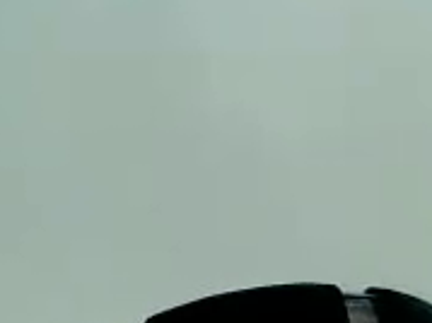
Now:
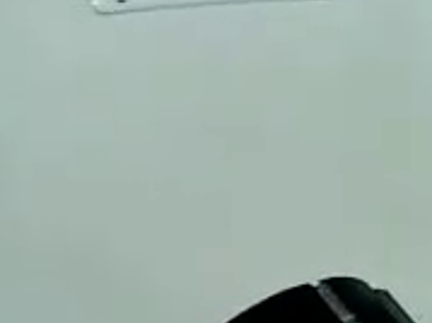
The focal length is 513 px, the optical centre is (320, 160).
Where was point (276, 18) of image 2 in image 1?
out of view
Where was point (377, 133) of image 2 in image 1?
out of view
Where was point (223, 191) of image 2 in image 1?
[330, 140]
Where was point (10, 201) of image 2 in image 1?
[88, 86]
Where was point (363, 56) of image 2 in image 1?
out of view
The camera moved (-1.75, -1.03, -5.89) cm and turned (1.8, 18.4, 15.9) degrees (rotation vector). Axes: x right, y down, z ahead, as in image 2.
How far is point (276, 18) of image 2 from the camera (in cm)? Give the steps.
In image 1: out of view, so can't triangulate
Depth by eye ~ 51.3 cm
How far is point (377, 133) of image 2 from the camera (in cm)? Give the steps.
In image 1: out of view, so can't triangulate
Depth by eye ~ 38.1 cm
